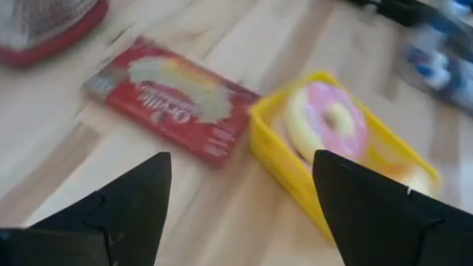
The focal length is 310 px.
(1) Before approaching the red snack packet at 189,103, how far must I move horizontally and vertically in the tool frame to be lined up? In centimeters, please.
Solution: Shift 4.2 centimeters to the left and 5.2 centimeters down.
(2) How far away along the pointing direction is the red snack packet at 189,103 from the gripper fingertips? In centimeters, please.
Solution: About 22.1 centimeters along the axis.
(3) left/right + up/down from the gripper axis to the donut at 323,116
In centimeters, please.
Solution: The sideways and vertical offset from the gripper's axis to the donut at 323,116 is 8.8 centimeters to the right and 4.9 centimeters down.
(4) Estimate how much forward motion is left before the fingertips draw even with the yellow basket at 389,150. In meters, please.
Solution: 0.173 meters ahead.
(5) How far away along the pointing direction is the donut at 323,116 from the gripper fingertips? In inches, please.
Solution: 6.9 inches ahead.
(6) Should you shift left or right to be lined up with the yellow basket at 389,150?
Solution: Pretty sure it's right.
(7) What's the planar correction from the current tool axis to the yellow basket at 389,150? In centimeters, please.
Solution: To center the yellow basket at 389,150 on the tool axis, the gripper moves 15.7 centimeters to the right and 8.4 centimeters down.
